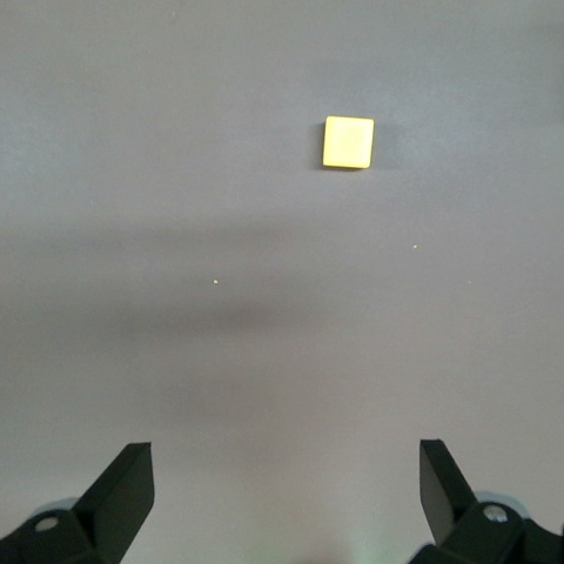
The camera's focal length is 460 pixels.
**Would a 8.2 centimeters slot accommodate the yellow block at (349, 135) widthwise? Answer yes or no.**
yes

